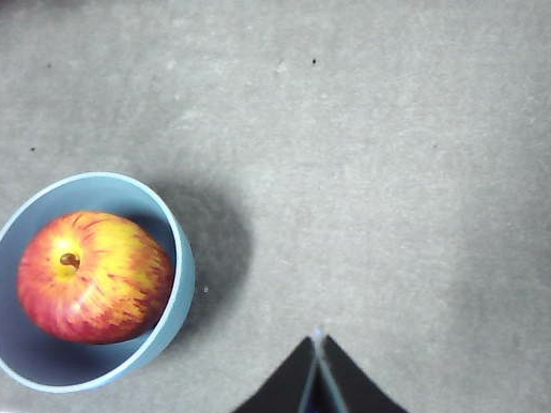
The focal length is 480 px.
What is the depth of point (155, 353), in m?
0.26
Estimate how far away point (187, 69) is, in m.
0.35
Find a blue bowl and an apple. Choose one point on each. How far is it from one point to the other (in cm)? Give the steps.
Blue bowl: at (50, 364), depth ≈ 26.9 cm
Apple: at (95, 277), depth ≈ 24.7 cm
Offset across the image ≈ 6.0 cm
Depth offset = 26.9 - 24.7 = 2.2 cm
Distance = √(offset across the image² + depth offset²) = √(6.0² + 2.2²) = 6.4 cm
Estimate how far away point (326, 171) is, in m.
0.31
